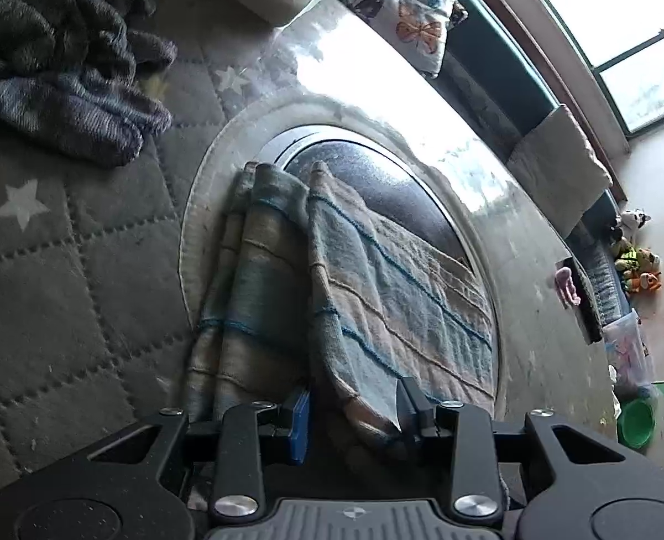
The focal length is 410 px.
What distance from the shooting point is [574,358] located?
0.51 meters

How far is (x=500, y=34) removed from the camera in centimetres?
153.5

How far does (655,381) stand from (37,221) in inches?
95.36

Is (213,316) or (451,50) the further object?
(451,50)

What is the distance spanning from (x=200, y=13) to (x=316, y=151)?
0.488ft

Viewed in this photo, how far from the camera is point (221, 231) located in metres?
0.21

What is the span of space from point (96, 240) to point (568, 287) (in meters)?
0.67

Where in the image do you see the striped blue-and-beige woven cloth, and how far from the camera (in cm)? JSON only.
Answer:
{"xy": [398, 298], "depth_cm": 23.2}

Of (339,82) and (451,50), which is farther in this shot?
(451,50)

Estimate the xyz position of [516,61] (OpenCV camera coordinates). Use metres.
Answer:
(0.835, -0.983, 1.597)

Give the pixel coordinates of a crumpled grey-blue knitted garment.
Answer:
(34,60)

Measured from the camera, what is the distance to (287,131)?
277mm

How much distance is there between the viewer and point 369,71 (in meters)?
0.41

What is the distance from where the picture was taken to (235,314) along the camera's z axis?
173 millimetres

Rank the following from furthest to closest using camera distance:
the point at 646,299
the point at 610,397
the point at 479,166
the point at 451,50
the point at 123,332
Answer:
the point at 646,299, the point at 451,50, the point at 610,397, the point at 479,166, the point at 123,332

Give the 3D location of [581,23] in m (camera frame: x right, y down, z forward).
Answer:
(1.613, -1.669, 1.989)

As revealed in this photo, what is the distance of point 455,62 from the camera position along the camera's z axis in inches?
64.44

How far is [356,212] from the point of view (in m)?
0.23

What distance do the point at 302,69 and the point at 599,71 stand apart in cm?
291.3
